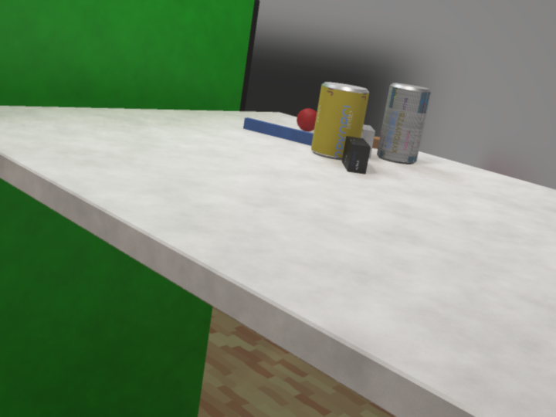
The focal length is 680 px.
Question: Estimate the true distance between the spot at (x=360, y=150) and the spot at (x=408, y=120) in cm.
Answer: 16

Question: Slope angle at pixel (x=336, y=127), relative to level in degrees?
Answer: 90

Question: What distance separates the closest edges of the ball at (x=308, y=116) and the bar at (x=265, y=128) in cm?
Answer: 10

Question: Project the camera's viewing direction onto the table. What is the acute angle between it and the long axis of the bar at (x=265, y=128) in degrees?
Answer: 61

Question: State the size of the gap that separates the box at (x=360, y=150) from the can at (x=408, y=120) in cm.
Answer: 8

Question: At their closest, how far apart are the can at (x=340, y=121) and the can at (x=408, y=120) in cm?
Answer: 5

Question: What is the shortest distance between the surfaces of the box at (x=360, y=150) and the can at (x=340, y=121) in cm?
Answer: 1

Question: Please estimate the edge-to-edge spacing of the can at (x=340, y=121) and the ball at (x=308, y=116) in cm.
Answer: 16

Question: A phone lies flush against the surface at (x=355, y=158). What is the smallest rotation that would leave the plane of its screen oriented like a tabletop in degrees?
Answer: 90

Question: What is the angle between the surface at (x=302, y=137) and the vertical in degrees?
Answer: 1

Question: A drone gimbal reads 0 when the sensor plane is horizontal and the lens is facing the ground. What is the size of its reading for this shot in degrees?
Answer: 75

